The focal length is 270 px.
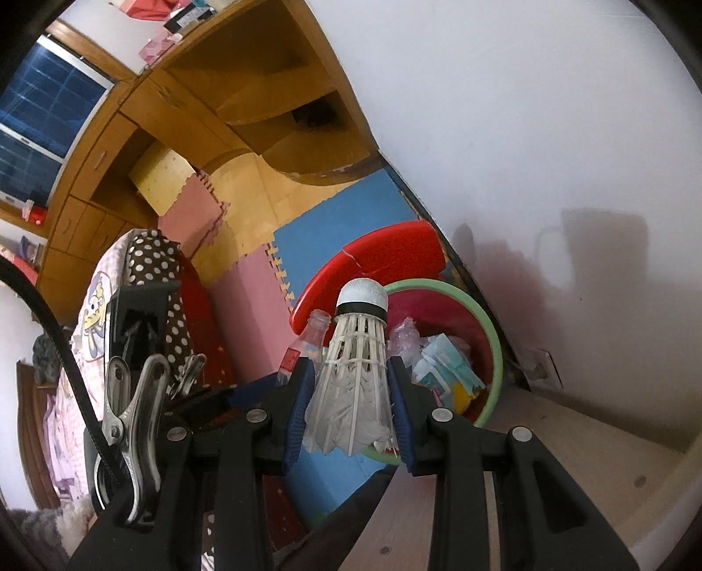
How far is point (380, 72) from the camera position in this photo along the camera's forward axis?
364 millimetres

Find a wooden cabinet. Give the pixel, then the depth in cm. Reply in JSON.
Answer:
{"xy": [263, 110], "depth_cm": 65.0}

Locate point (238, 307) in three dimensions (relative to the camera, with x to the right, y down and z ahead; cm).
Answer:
(-48.8, 5.8, 106.8)

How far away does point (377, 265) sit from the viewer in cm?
43.5

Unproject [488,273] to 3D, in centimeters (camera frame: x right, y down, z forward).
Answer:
(29.3, -4.4, 53.8)

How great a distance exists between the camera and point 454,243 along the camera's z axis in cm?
68.2

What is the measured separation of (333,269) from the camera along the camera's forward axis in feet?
1.351

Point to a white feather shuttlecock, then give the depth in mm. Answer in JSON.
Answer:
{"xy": [356, 378], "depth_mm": 106}

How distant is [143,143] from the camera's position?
3.777ft

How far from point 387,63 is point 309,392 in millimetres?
460

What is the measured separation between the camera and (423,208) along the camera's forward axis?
79.6cm

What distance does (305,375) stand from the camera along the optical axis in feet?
0.336

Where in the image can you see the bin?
(492,334)

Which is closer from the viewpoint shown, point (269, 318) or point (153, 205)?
point (269, 318)

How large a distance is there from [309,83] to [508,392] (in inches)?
41.23

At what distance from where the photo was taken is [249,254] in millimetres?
1105

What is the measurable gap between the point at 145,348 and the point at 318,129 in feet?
3.752

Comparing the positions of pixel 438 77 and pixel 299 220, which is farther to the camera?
pixel 299 220

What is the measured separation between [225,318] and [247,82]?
0.965 metres

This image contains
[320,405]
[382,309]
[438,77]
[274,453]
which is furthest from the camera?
[438,77]
